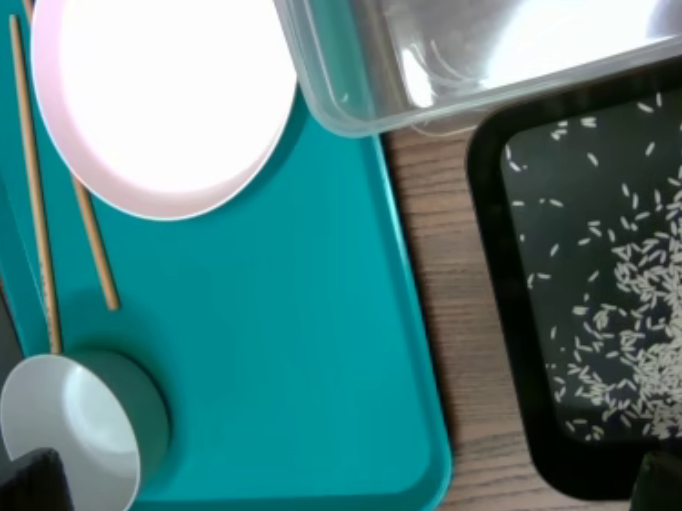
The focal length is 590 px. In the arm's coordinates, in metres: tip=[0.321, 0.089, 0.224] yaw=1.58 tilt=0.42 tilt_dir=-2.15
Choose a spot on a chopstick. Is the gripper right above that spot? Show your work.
Chopstick: at (88, 222)
Going straight down, the gripper lands at: (501, 252)
Gap right in the image ≈ -0.274 m
Gap up in the image ≈ 0.001 m
Image right, in the arm's axes = (cos(yaw), sin(yaw)) = (cos(1.58), sin(1.58)) = (-0.009, 1.000)
Image up, in the arm's axes = (-sin(yaw), cos(yaw)) = (-1.000, -0.009)
Move = gap right × image right + gap up × image up = -0.274 × (-0.009, 1.000) + 0.001 × (-1.000, -0.009) = (0.001, -0.274) m
Target = tip + move = (0.321, 0.089) + (0.001, -0.274) = (0.322, -0.185) m
Distance to move = √(0.001² + (-0.274)²) = 0.274 m
Lined up (within 0.02 m)? 0.274 ≥ 0.02, so no
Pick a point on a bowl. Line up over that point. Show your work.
Bowl: at (84, 408)
Going straight down, the gripper lands at: (501, 252)
Gap right in the image ≈ -0.293 m
Gap up in the image ≈ -0.138 m
Image right, in the arm's axes = (cos(yaw), sin(yaw)) = (cos(1.58), sin(1.58)) = (-0.009, 1.000)
Image up, in the arm's axes = (-sin(yaw), cos(yaw)) = (-1.000, -0.009)
Move = gap right × image right + gap up × image up = -0.293 × (-0.009, 1.000) + (-0.138) × (-1.000, -0.009) = (0.141, -0.292) m
Target = tip + move = (0.321, 0.089) + (0.141, -0.292) = (0.462, -0.203) m
Distance to move = √(0.141² + (-0.292)²) = 0.324 m
Lined up to begin with (within 0.02 m)? 0.324 ≥ 0.02, so no
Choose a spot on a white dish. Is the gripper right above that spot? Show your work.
White dish: at (164, 75)
Going straight down, the gripper lands at: (501, 252)
Gap right in the image ≈ -0.204 m
Gap up in the image ≈ 0.094 m
Image right, in the arm's axes = (cos(yaw), sin(yaw)) = (cos(1.58), sin(1.58)) = (-0.009, 1.000)
Image up, in the arm's axes = (-sin(yaw), cos(yaw)) = (-1.000, -0.009)
Move = gap right × image right + gap up × image up = -0.204 × (-0.009, 1.000) + 0.094 × (-1.000, -0.009) = (-0.092, -0.205) m
Target = tip + move = (0.321, 0.089) + (-0.092, -0.205) = (0.229, -0.116) m
Distance to move = √((-0.092)² + (-0.205)²) = 0.225 m
Lined up (within 0.02 m)? 0.225 ≥ 0.02, so no
